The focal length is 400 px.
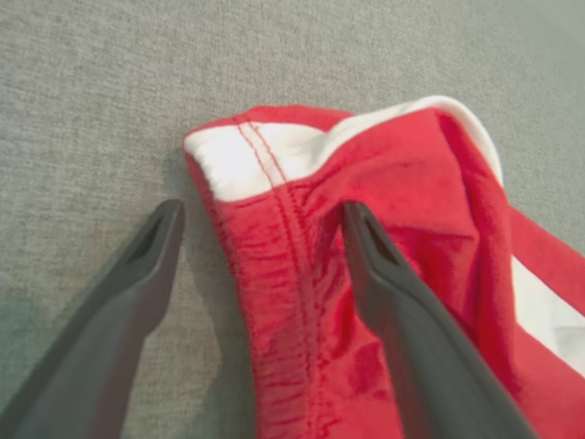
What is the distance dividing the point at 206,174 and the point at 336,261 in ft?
0.137

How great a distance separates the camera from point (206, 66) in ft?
0.415

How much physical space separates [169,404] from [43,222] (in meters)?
0.057

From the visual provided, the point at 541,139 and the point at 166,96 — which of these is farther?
the point at 541,139

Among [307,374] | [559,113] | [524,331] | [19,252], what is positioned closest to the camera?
[19,252]

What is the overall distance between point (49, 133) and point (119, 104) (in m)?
0.021

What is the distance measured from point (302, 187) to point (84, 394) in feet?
0.214

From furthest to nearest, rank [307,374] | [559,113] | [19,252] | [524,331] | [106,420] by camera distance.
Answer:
[559,113] > [524,331] > [307,374] > [19,252] > [106,420]

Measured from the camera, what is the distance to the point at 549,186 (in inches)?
10.48

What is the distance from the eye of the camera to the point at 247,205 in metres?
0.097

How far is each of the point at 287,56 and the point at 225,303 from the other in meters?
0.096

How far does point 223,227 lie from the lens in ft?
0.323

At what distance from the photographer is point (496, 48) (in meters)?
0.274

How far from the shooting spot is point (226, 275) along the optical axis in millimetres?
118

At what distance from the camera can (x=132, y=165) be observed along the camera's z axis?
10.6 centimetres

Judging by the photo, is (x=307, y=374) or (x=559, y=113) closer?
(x=307, y=374)

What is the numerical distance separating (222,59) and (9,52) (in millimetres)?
65

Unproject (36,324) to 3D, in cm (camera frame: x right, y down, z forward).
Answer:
(-6.0, 2.5, 8.7)

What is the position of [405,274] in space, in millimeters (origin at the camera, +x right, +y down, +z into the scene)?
(22, 11, 83)

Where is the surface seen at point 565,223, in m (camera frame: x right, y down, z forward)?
(0.175, 0.002, 0.270)

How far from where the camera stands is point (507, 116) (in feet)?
0.825

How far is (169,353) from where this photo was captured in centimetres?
10.5
